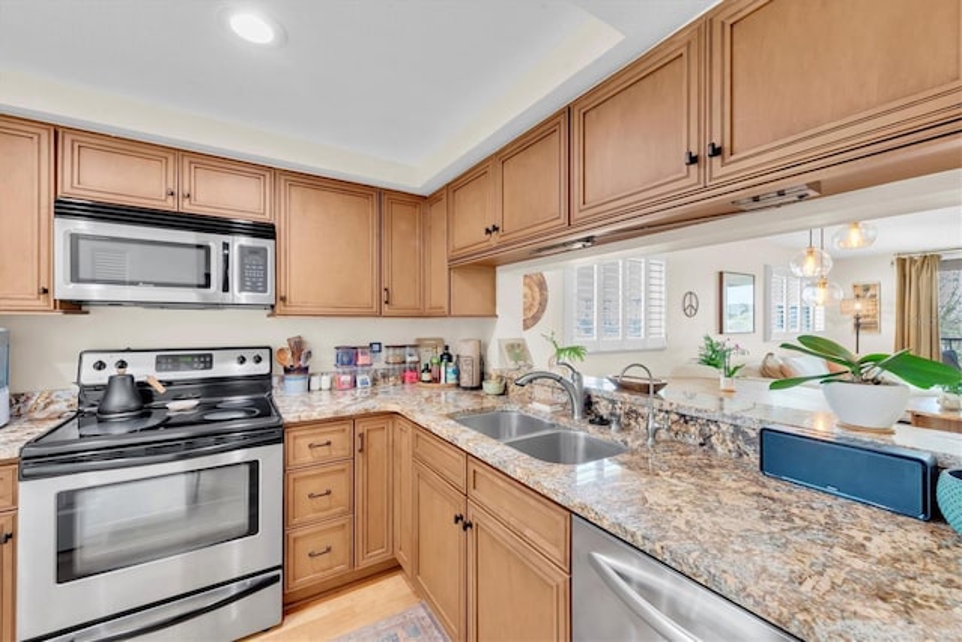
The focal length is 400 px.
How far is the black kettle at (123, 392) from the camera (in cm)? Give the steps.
Endpoints: (121, 359), (121, 417)
Physical size ≈ 26.4 cm
Size in the image = 417 − 359 = 58 px
Depth = focal length × physical size ÷ size in the image = 400 × 26.4 ÷ 58 = 182.1 cm
